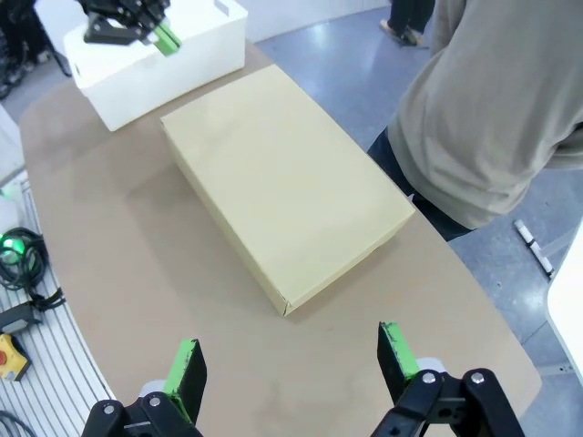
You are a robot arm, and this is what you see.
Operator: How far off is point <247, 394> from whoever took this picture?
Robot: 435 millimeters.
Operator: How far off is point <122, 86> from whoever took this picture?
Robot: 518 millimeters.
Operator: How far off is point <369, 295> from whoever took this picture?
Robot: 503 millimeters.
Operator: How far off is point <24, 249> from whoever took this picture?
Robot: 581 millimeters.
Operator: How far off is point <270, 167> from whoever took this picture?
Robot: 443 millimeters.
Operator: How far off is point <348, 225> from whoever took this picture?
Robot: 417 millimeters.
